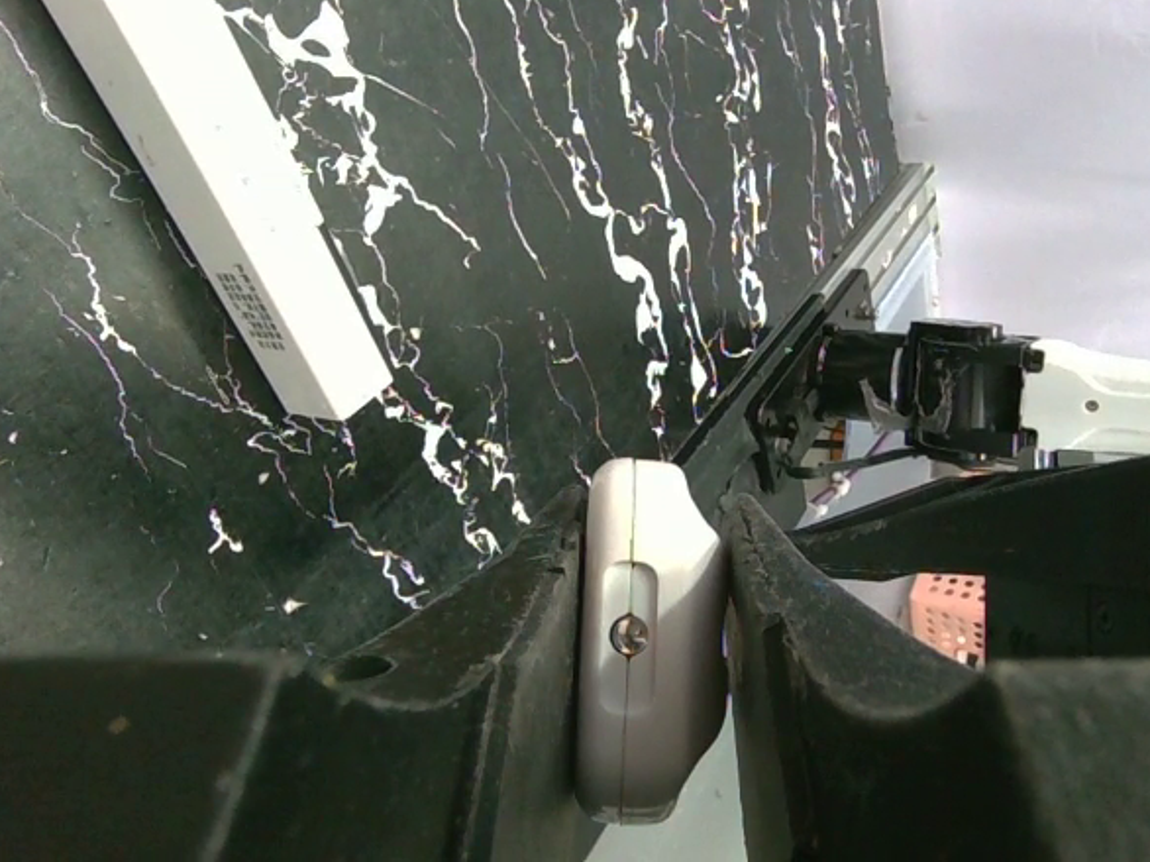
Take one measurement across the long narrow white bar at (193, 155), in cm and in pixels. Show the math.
Physical size ≈ 3.5 cm
Endpoints: (151, 181), (270, 110)
Size in pixels = sqrt((270 - 151)^2 + (181 - 110)^2) = 139 px
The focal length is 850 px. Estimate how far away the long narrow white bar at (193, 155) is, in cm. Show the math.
Distance = focal length * physical size / size in pixels = 850 * 3.5 / 139 = 21.4 cm
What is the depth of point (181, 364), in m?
0.230
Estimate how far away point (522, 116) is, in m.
0.333
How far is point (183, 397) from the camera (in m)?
0.231
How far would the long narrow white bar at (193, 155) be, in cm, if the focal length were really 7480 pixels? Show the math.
Distance = focal length * physical size / size in pixels = 7480 * 3.5 / 139 = 188.3 cm
